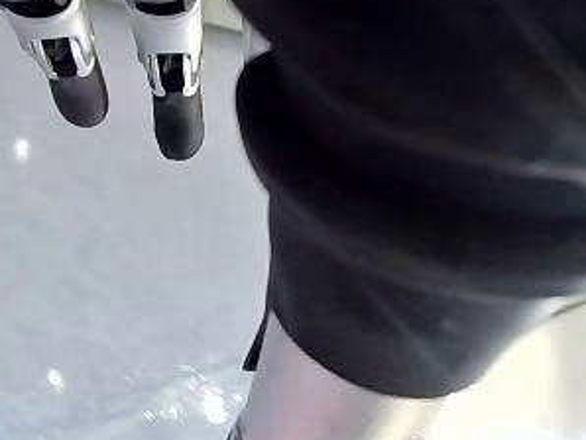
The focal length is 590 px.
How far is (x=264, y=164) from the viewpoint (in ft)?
0.205

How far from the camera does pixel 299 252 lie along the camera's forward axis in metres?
0.066

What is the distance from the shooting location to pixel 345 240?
59mm

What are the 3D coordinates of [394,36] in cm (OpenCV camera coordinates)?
(0.8, -1.5, 4.9)

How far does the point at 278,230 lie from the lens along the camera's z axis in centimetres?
6.9

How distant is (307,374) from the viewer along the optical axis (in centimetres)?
7.7

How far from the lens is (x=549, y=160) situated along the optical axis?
5.2 cm

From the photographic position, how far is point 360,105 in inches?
2.07

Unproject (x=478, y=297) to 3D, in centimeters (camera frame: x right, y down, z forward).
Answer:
(1.8, 0.8, 6.0)

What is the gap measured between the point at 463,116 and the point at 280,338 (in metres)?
0.040

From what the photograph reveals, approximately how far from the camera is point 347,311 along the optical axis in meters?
0.068

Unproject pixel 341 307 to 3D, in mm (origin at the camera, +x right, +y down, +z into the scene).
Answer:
(5, 10, 68)

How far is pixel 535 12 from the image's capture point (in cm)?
4.7

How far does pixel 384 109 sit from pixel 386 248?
1.4 cm
